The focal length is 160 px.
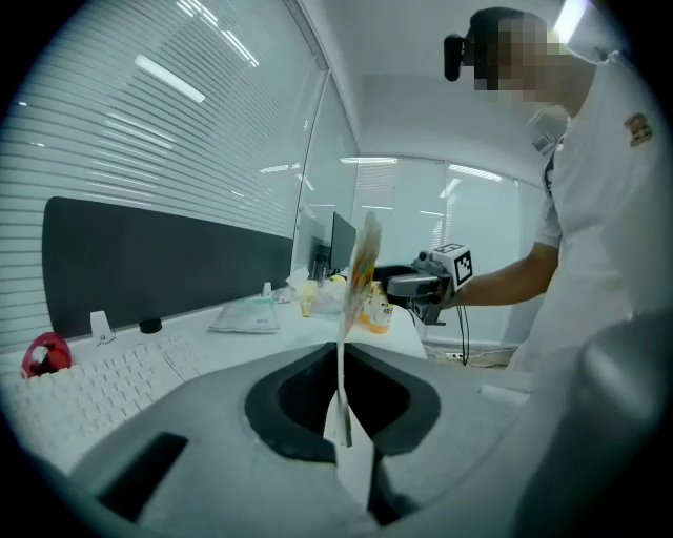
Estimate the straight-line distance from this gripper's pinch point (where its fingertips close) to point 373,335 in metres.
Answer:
0.344

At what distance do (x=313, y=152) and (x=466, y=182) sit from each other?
2.030 metres

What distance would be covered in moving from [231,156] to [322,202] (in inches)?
30.38

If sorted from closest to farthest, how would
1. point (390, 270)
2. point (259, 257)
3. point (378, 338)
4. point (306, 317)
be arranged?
point (390, 270), point (378, 338), point (306, 317), point (259, 257)

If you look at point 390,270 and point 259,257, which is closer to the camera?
point 390,270

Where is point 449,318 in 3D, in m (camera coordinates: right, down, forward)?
(1.407, 0.659, 1.681)

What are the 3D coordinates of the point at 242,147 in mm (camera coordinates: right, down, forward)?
(-312, -395, 408)

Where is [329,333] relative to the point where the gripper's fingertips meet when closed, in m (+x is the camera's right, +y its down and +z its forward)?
(-0.026, 0.124, 0.288)

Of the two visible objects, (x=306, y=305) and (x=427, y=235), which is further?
(x=427, y=235)

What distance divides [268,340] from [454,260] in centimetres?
40.4

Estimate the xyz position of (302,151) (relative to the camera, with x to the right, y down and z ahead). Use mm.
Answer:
(-184, -618, 737)

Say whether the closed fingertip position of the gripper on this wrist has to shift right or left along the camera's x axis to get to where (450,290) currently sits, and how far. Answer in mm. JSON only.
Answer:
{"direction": "right", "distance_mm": 195}

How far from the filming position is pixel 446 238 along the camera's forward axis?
5.663 ft

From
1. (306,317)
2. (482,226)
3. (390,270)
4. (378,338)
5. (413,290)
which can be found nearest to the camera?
(413,290)

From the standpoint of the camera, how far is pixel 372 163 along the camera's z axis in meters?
1.918

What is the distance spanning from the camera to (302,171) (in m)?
0.775

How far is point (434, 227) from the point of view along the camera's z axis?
1759 mm

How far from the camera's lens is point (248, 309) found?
42.5cm

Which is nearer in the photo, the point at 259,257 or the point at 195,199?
the point at 195,199

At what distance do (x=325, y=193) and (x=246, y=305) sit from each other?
3.233 ft

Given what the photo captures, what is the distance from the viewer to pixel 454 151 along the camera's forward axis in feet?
5.222

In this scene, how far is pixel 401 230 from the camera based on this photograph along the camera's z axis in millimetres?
1873

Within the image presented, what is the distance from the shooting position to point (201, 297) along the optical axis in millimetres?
353

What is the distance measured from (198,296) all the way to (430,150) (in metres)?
2.686

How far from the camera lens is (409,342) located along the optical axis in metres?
0.388

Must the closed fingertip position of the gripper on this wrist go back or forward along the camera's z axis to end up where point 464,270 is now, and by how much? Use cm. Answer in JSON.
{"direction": "forward", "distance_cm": 13.3}

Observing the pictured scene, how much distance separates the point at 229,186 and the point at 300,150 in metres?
0.496
